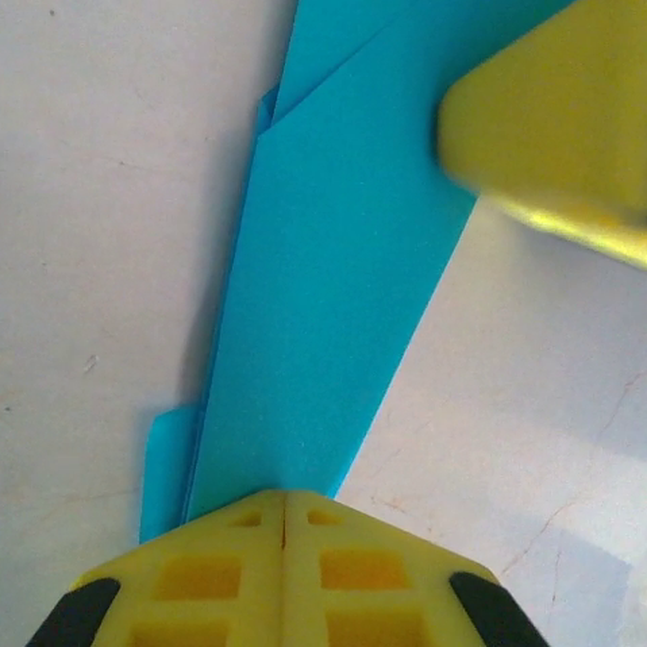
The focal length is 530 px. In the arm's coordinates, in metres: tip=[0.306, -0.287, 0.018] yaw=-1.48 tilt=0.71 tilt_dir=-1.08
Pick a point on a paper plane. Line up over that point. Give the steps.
Paper plane: at (328, 269)
Where the gripper would land: (273, 512)
Offset right in the picture ≈ 0.011 m
Offset up in the picture ≈ 0.043 m
Picture right, in the arm's axes = (cos(yaw), sin(yaw)) = (cos(-1.48), sin(-1.48)) = (0.091, -0.996)
Picture up, in the arm's axes = (-sin(yaw), cos(yaw)) = (0.996, 0.091)
Move = offset right * picture right + offset up * picture up = 0.011 * (0.091, -0.996) + 0.043 * (0.996, 0.091) = (0.044, -0.007) m
Target = tip + move = (0.306, -0.287) + (0.044, -0.007) = (0.350, -0.294) m
Length of the move = sqrt(0.044^2 + (-0.007)^2) = 0.045 m
Lined up before the move (within 0.02 m)? 0.045 >= 0.02, so no
